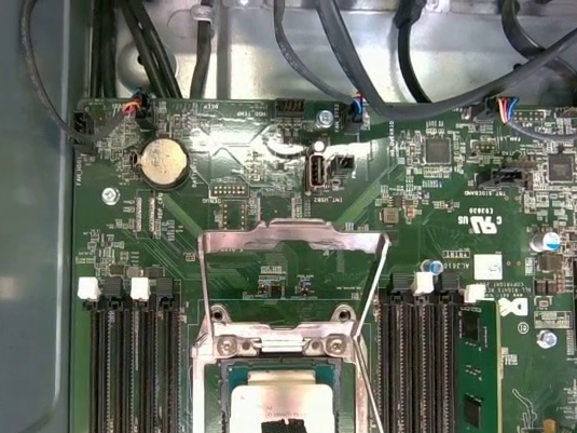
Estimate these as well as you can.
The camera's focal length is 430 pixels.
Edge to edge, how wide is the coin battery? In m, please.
0.022 m.
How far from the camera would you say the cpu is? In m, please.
0.177 m.
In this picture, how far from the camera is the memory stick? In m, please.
0.169 m.
